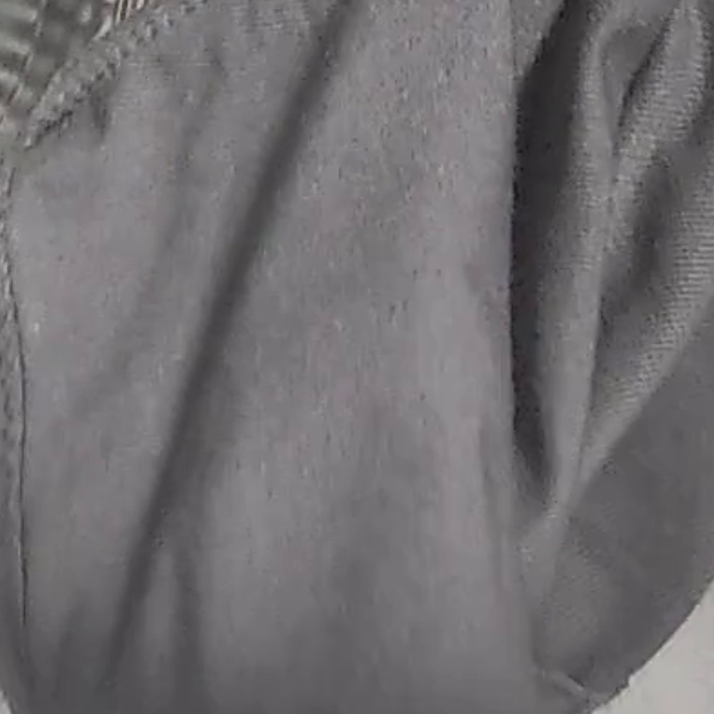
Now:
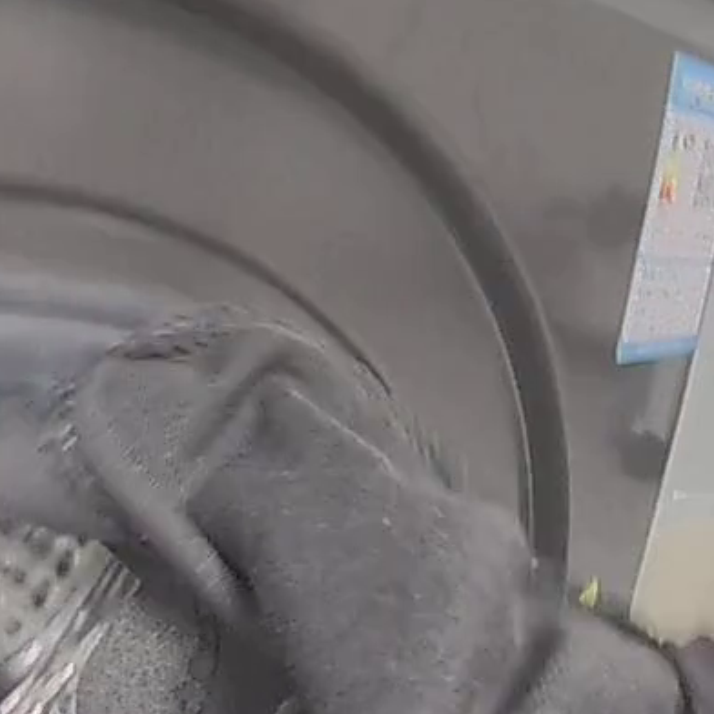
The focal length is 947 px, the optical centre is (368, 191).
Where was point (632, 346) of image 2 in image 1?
out of view
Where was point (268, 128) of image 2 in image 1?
out of view
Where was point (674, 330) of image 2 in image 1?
out of view
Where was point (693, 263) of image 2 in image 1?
out of view
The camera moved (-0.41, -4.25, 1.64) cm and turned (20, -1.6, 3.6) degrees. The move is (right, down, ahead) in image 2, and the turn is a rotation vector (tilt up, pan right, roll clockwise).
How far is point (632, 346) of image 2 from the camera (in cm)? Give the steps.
In image 1: out of view, so can't triangulate
Depth by eye ~ 34.7 cm
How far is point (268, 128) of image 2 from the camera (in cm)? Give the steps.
In image 1: out of view, so can't triangulate
Depth by eye ~ 22.7 cm
